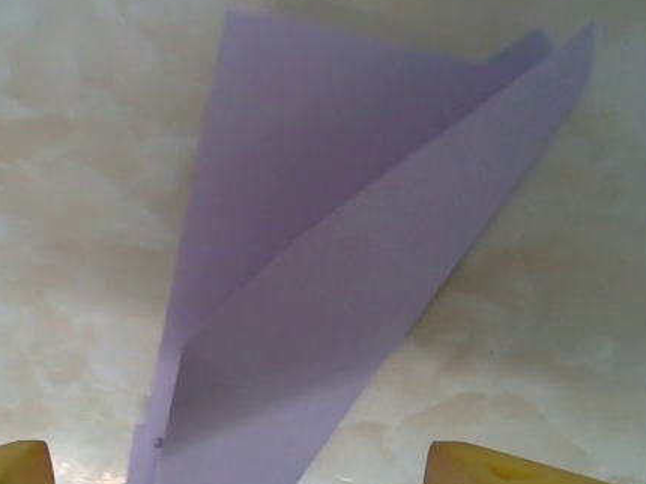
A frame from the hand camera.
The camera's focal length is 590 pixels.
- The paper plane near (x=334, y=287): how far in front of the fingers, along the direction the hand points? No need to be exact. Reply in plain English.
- Along the tool axis, the paper plane near (x=334, y=287) sits beyond the tool tip by 2 in.
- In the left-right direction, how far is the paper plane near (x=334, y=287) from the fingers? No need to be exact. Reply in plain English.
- With respect to the gripper tips, the lateral displacement of the paper plane near (x=334, y=287) is 1 in right.
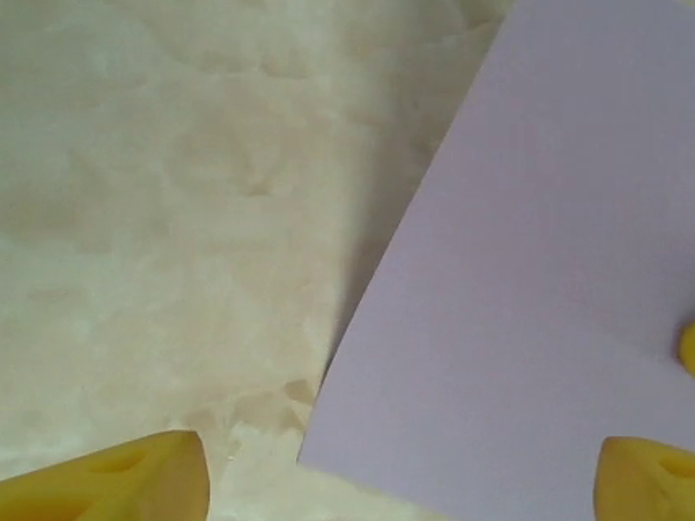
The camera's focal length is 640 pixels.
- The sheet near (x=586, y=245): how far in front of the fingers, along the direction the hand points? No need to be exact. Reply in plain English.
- Along the tool axis, the sheet sits beyond the tool tip by 5 in.
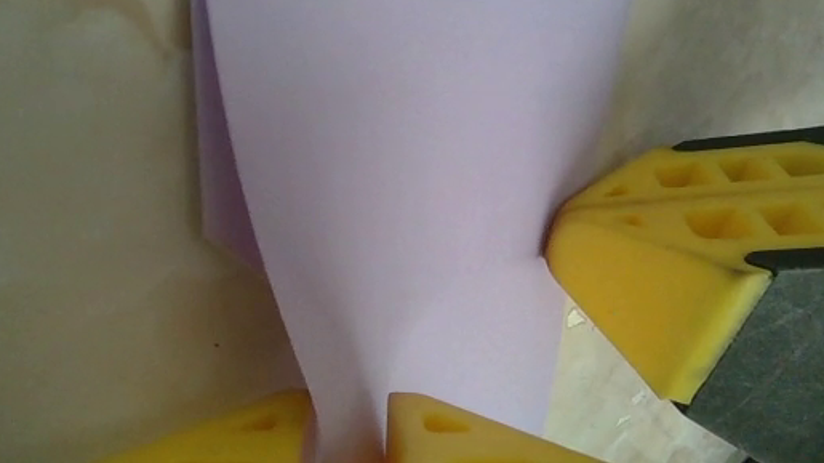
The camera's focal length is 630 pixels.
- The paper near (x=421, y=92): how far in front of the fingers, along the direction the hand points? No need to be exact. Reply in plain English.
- Along the tool axis, the paper near (x=421, y=92) sits beyond the tool tip by 1 in.
